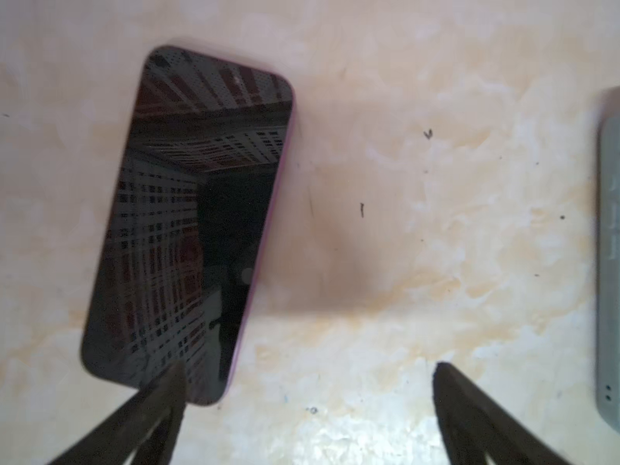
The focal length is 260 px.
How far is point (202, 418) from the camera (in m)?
0.129
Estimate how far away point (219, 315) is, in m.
0.127
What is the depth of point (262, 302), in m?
0.128
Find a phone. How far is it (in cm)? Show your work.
Position in the image: (214, 109)
Edges: (112, 208), (262, 243)
Apparent size = √((262 - 112)² + (243 - 208)²) = 154 px
True size ≈ 7.5 cm
Distance = focal length · true size / apparent size = 260 · 7.5 / 154 = 12.7 cm
